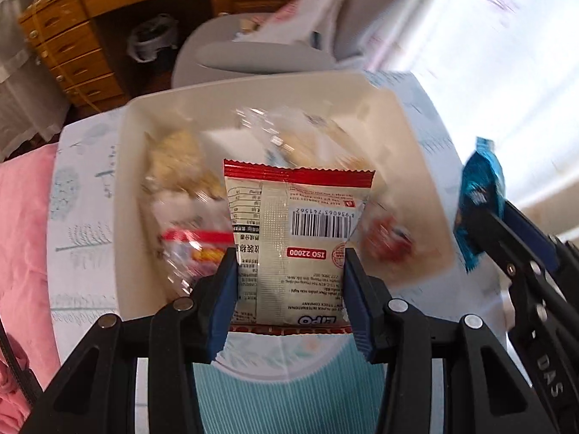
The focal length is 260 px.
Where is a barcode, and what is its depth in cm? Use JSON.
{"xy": [321, 225], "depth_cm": 10.9}
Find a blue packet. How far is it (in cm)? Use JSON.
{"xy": [481, 195], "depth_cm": 10.7}
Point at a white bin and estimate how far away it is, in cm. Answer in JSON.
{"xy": [129, 199], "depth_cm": 24.2}
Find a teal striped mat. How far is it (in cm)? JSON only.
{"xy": [289, 403], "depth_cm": 21.7}
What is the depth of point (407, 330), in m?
0.063
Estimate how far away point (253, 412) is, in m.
0.210
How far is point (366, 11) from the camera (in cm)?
39.1
